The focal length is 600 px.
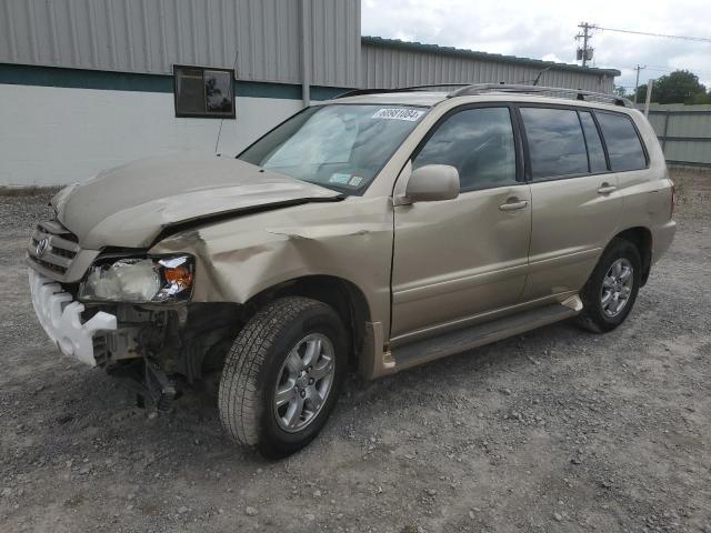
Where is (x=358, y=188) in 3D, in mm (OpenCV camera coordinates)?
(15, -416, 3182)

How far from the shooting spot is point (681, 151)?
71.8 ft

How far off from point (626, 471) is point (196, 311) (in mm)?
2241

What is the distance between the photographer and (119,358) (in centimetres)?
263

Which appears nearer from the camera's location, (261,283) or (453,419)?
(261,283)

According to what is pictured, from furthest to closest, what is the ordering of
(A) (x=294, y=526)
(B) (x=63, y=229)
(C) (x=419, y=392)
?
1. (C) (x=419, y=392)
2. (B) (x=63, y=229)
3. (A) (x=294, y=526)

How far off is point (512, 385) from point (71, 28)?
10446 mm

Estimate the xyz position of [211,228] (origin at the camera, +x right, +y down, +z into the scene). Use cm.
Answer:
(-62, -17, 259)

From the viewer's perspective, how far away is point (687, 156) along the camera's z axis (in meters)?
21.8

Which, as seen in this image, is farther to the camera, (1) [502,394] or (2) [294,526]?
(1) [502,394]

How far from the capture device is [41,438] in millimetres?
3078

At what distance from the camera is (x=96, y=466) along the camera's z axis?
2854 millimetres

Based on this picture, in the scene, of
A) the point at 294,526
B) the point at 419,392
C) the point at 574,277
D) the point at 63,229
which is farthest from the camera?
the point at 574,277

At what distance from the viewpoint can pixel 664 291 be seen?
6.16 meters

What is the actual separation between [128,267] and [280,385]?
35.3 inches

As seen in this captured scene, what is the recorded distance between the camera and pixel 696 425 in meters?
3.43

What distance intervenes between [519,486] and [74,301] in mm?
2214

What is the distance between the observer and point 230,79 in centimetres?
1271

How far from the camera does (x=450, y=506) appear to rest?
2.66 meters

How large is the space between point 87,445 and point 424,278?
1967 millimetres

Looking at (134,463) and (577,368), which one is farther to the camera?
(577,368)

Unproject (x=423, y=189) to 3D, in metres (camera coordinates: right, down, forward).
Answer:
(0.35, -0.40, 3.09)

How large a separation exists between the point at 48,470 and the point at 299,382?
1.24 metres
